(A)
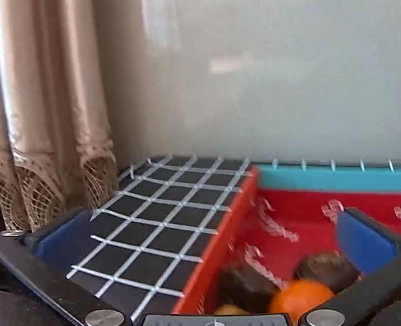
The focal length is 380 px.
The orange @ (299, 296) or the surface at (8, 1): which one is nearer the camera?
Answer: The orange @ (299, 296).
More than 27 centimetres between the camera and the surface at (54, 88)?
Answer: Yes.
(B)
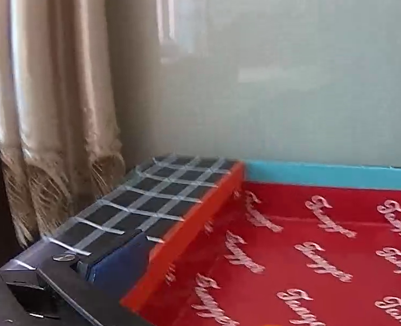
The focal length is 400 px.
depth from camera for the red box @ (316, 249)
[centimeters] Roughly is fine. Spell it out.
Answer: Thirty-three centimetres.
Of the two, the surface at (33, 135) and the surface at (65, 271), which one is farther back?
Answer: The surface at (33, 135).
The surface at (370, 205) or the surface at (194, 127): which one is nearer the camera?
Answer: The surface at (370, 205).
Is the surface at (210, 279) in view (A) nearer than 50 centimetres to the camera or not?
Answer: Yes.
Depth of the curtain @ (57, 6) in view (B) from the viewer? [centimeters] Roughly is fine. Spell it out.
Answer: Fifty-seven centimetres.
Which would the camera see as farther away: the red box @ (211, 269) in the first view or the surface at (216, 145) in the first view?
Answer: The surface at (216, 145) in the first view.
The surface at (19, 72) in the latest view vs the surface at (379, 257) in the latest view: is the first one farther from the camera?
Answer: Yes.
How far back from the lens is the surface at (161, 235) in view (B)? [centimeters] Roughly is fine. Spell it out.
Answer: Thirty-eight centimetres.
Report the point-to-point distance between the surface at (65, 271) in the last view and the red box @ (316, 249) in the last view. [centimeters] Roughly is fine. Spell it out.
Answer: Twenty-seven centimetres.
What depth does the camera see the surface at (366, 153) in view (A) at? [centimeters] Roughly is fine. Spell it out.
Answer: Fifty centimetres.
